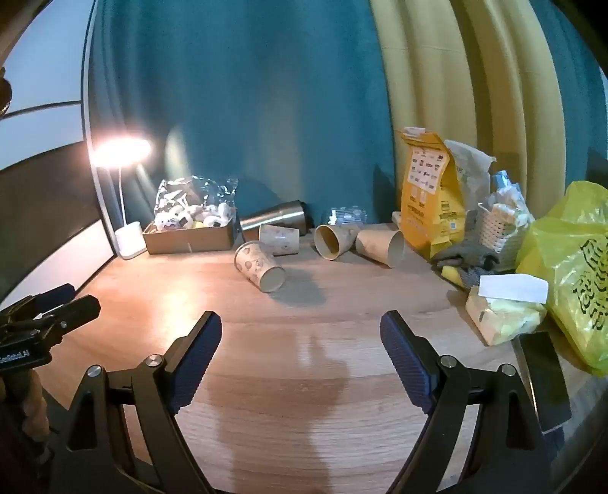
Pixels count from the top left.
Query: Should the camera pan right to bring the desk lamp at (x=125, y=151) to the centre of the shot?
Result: No
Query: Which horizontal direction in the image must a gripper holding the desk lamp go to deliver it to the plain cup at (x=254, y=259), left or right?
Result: Right
